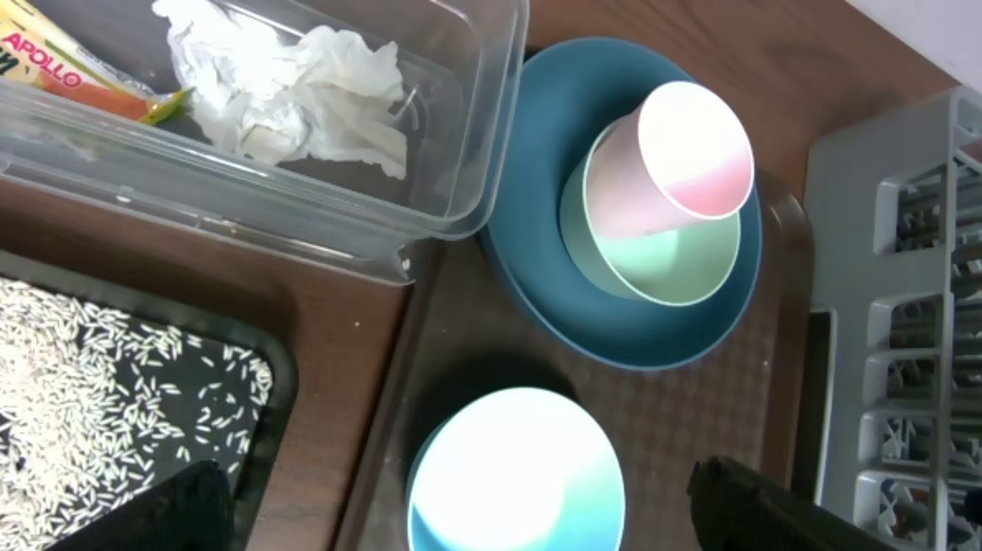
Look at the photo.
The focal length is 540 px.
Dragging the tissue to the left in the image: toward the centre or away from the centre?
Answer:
away from the centre
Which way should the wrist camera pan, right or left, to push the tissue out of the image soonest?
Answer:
right
